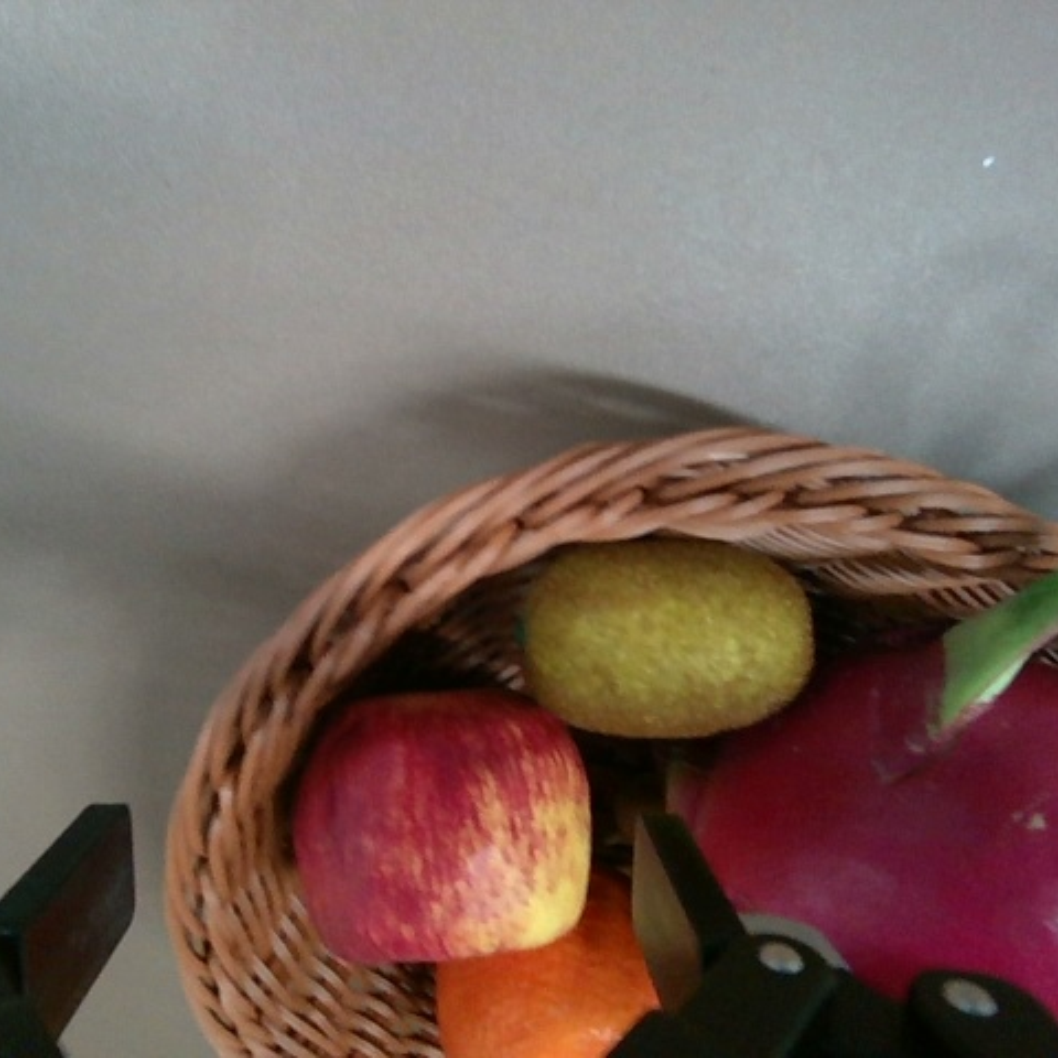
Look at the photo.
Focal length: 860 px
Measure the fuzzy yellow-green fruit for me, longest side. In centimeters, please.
about 6.3 centimetres

